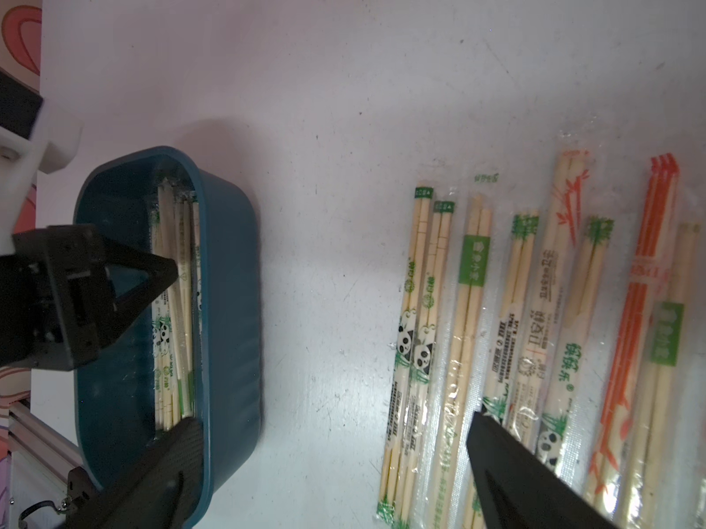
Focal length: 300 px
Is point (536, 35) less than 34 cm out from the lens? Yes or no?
Yes
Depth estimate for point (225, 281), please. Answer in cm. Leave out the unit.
19.6
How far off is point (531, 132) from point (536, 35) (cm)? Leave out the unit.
4.9
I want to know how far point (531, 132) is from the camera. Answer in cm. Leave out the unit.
16.8
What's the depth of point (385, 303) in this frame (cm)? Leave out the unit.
20.1
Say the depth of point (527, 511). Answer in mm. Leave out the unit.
75
